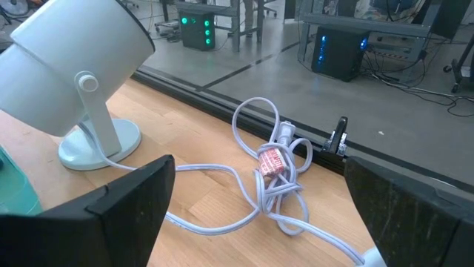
How far above or below the gripper's pointing line is the lamp at 83,44 in the wrist camera image? Answer: 5.6cm up
Exercise: find the lateral displacement from the fingertips to the lamp at 83,44. Answer: 16.5cm to the left
Along the line the hand is pointing, how far ahead of the fingertips does the lamp at 83,44 lie? Answer: 15.8cm
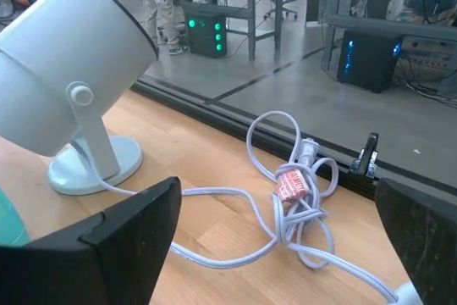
How far above or below the gripper's pointing line is the white lamp in the wrist camera image? Answer: 2.5cm up
Exercise: find the lateral displacement from the fingertips to the white lamp. Answer: 18.4cm to the left
Along the line the hand is pointing, how far ahead of the fingertips does the white lamp lie? Answer: 14.3cm
